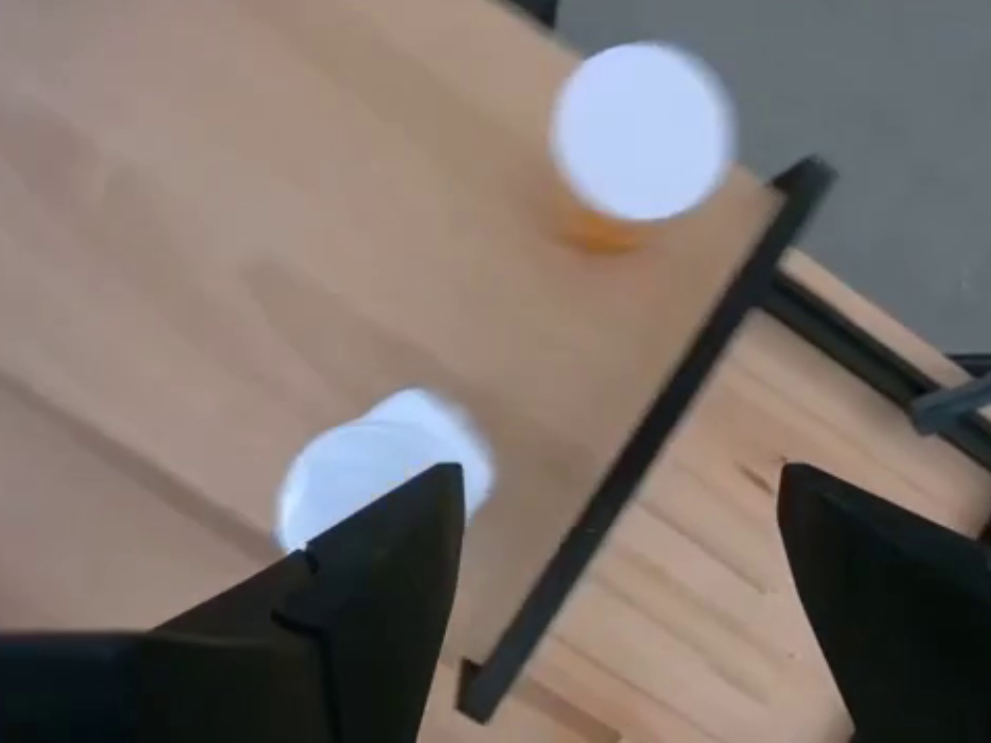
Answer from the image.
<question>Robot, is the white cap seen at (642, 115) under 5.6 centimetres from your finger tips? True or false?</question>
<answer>False</answer>
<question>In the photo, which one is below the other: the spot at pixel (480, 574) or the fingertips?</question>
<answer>The spot at pixel (480, 574)</answer>
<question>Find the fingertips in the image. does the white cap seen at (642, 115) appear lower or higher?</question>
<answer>Higher</answer>
